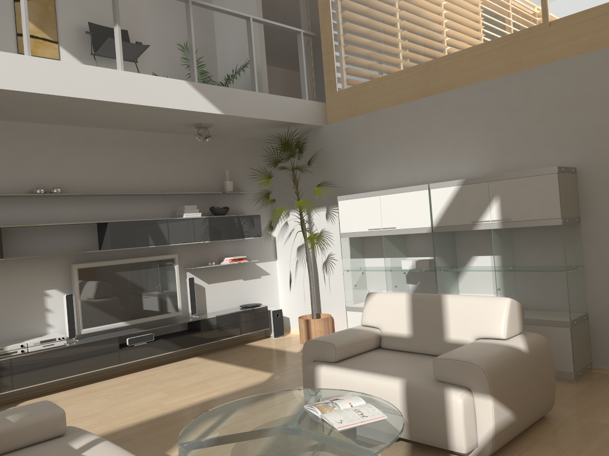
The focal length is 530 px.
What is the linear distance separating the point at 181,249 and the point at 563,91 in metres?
4.41

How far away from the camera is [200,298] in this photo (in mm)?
6554

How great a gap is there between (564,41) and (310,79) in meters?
3.13

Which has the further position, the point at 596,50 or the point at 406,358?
the point at 596,50

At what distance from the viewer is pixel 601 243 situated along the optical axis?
14.5 ft

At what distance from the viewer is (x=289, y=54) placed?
12.0 m

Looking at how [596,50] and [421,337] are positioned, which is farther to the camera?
[596,50]

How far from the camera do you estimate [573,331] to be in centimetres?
426

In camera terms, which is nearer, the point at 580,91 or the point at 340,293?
the point at 580,91

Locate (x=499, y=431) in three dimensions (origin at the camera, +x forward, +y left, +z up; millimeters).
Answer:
(3000, -1111, -1158)

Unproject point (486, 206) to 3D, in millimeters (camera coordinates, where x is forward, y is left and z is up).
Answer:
(4711, -1628, 189)

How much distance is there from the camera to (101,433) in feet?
13.0

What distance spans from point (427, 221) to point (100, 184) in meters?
3.51

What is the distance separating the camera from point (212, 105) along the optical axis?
5.52m

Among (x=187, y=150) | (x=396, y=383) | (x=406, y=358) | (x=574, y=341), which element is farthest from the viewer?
(x=187, y=150)

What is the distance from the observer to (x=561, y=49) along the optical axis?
4655 millimetres

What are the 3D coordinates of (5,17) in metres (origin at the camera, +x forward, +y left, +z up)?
(5.20, 2.95, 2.08)

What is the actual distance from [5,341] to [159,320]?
161 centimetres

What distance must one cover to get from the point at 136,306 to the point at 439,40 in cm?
436

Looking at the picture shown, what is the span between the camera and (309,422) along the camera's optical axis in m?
2.83

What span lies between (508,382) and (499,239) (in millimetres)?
1930

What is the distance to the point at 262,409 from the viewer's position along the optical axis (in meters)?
3.10

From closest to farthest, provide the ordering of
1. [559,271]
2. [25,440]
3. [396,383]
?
[25,440] → [396,383] → [559,271]
